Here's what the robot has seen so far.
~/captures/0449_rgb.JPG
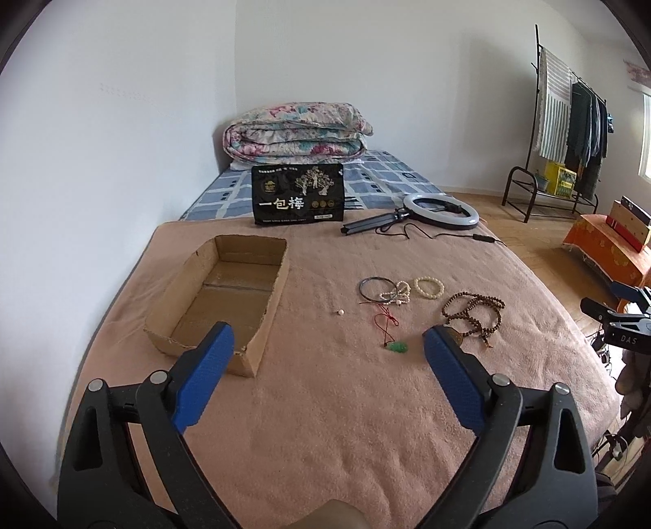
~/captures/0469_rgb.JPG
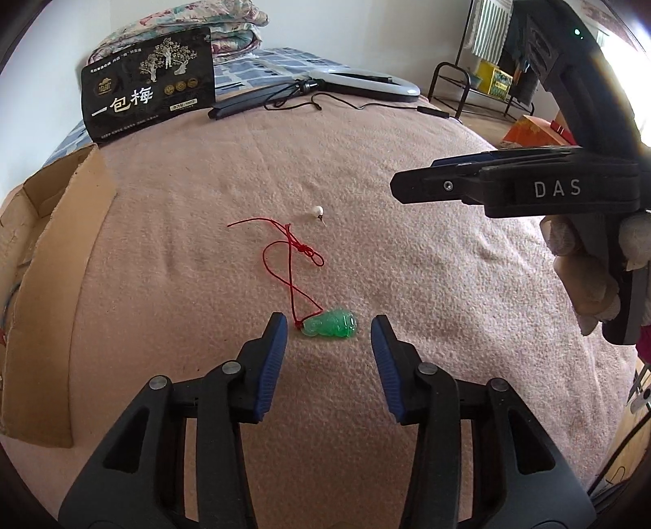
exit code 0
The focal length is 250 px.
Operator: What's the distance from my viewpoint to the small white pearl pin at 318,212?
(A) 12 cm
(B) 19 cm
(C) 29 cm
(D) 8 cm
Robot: (B) 19 cm
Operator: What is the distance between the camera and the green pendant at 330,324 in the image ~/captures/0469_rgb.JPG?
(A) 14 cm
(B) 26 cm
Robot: (A) 14 cm
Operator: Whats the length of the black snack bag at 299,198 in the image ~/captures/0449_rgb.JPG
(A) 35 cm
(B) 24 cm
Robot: (B) 24 cm
